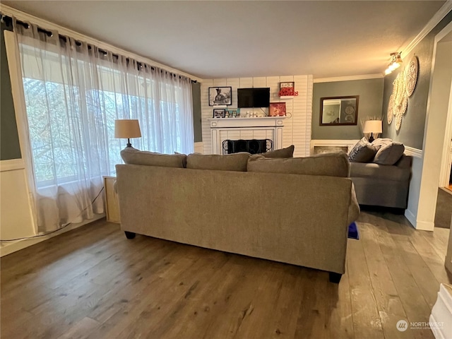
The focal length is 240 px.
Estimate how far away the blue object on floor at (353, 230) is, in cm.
248.2
